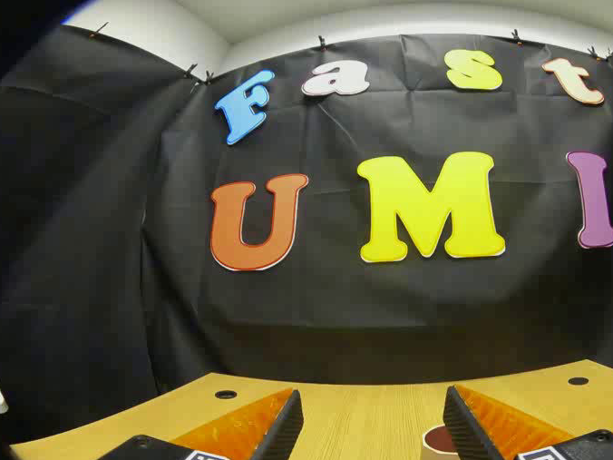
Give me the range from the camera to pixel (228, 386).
The estimated depth of pixel (228, 386) from the camera is 53.0 cm.

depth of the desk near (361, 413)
The camera is separated from the desk near (361, 413) by 39.3 cm.

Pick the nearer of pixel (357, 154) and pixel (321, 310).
Of the two, pixel (357, 154) and pixel (321, 310), the one nearest the camera is pixel (321, 310).

